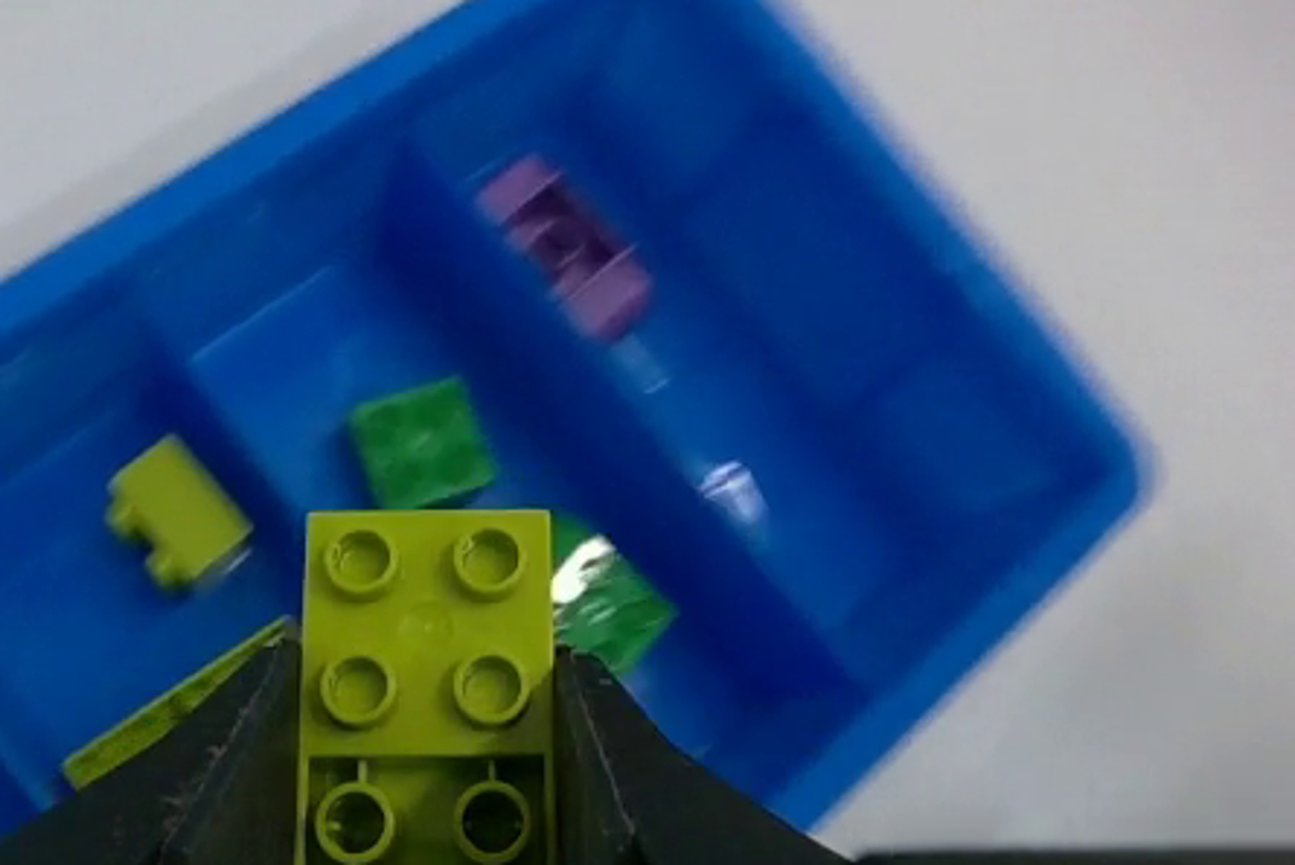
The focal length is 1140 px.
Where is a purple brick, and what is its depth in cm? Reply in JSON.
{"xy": [560, 243], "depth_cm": 32.9}
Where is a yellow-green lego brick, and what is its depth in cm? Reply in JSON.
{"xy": [429, 680], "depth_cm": 14.3}
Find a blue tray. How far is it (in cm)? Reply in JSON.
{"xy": [1011, 330], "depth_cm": 28.4}
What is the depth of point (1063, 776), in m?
0.350
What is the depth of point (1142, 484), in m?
0.281
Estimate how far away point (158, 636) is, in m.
0.301
